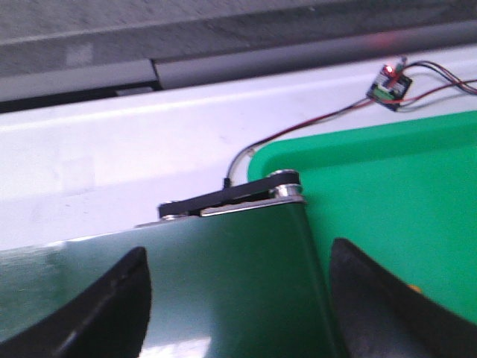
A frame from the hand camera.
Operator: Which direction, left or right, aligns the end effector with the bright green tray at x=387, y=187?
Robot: right
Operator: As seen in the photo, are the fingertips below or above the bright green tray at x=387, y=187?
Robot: below
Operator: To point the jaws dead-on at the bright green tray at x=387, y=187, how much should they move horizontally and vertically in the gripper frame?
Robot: right by 14.3 cm; down by 6.7 cm
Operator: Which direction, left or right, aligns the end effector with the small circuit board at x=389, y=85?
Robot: right
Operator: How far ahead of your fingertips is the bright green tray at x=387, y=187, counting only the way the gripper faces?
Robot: 22.1 cm
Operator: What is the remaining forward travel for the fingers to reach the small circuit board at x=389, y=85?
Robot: 30.3 cm
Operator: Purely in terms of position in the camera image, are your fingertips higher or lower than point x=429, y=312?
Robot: higher
